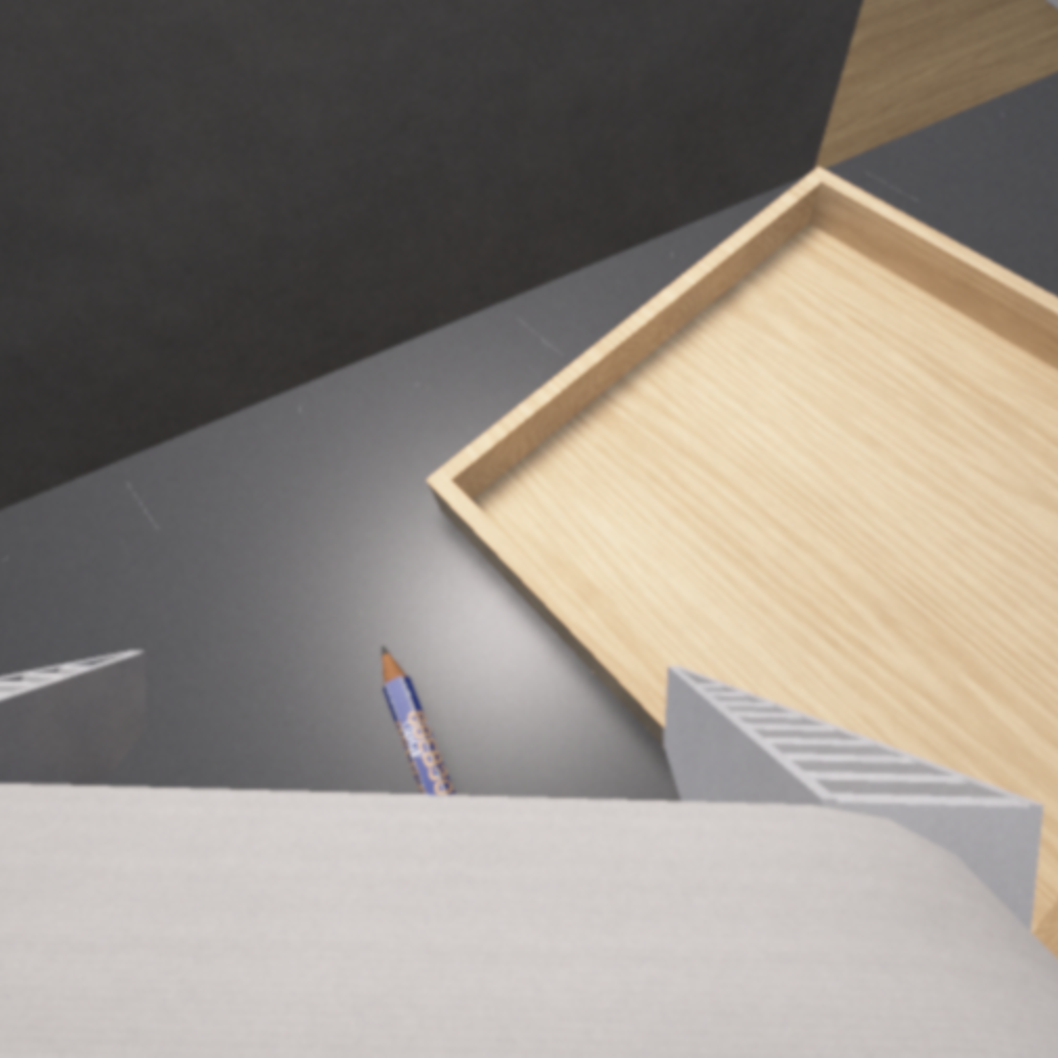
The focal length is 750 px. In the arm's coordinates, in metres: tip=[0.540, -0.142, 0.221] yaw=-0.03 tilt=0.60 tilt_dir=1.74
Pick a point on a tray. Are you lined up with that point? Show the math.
Tray: at (835, 509)
Spot straight below the gripper: (494, 777)
Offset right in the picture: about 0.129 m
Offset up in the picture: about 0.098 m
Picture right, in the arm's axes = (cos(yaw), sin(yaw)) = (cos(-0.03), sin(-0.03)) = (1.000, -0.030)
Picture up, in the arm's axes = (-sin(yaw), cos(yaw)) = (0.030, 1.000)
Move = offset right * picture right + offset up * picture up = 0.129 * (1.000, -0.030) + 0.098 * (0.030, 1.000) = (0.132, 0.094) m
Target = tip + move = (0.540, -0.142) + (0.132, 0.094) = (0.672, -0.048) m
Length of the move = sqrt(0.132^2 + 0.094^2) = 0.162 m
Lined up (within 0.02 m)? 0.162 >= 0.02, so no
